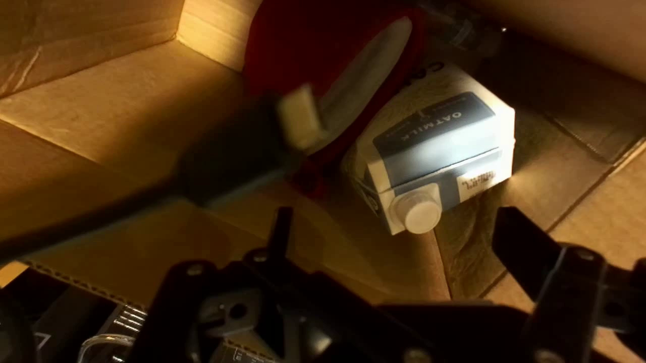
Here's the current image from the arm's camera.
Suppose a drawer is sized exactly for the oatmilk carton at (429, 155). Could the white cap at (418, 208) go in it?
Answer:
yes
Claim one: the oatmilk carton at (429, 155) is longer than the white cap at (418, 208). Claim two: the oatmilk carton at (429, 155) is shorter than the white cap at (418, 208). Which one can be accepted, claim one or claim two?
Answer:
claim one
For a narrow frame that holds only half the photo, left or right, which half should go in so the oatmilk carton at (429, 155) is included?
Answer:
right
Reading the photo left to right like a line of English text, do you come to the oatmilk carton at (429, 155) before or after the photo's centre?
Answer:
after
